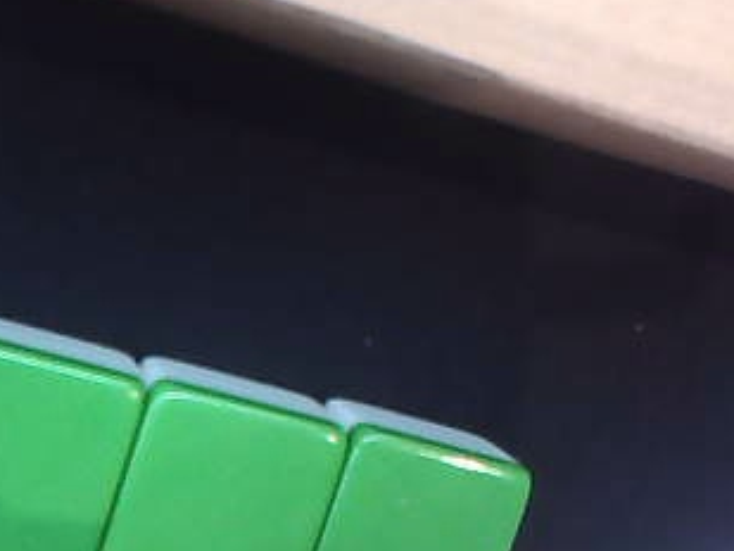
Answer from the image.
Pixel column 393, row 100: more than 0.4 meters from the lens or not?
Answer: nope
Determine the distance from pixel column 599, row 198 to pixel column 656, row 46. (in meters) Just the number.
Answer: 0.028
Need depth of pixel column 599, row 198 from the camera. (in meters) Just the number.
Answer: 0.199
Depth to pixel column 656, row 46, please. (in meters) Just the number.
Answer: 0.196
